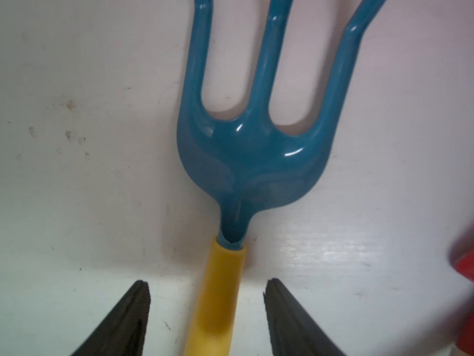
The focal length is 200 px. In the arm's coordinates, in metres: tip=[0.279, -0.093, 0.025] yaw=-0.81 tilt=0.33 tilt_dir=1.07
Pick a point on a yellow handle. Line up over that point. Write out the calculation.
Yellow handle: pixel (210, 330)
Spot straight below the gripper: (208, 288)
Error right in the picture ≈ 0.001 m
Error up in the picture ≈ -0.016 m
Picture right, in the arm's axes = (cos(yaw), sin(yaw)) = (cos(-0.81), sin(-0.81)) = (0.689, -0.724)
Picture up, in the arm's axes = (-sin(yaw), cos(yaw)) = (0.724, 0.689)
Move = error right × picture right + error up × picture up = 0.001 × (0.689, -0.724) + (-0.016) × (0.724, 0.689) = (-0.011, -0.012) m
New position = tip + move = (0.279, -0.093) + (-0.011, -0.012) = (0.268, -0.105) m
Distance to move = √((-0.011)² + (-0.012)²) = 0.016 m
Lined up before the move (within 0.02 m)? 0.016 < 0.02, so yes
